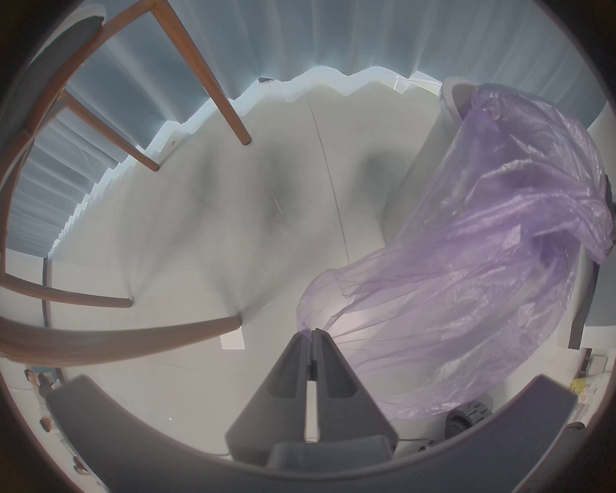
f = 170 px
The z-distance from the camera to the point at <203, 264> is 12.4 inches.
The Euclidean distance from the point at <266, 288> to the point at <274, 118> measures 17.0 inches.
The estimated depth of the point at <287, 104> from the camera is 15.2 inches.
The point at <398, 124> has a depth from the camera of 13.5 inches.
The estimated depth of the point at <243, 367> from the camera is 10.6 inches.
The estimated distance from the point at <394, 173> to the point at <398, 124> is 6.6 inches.
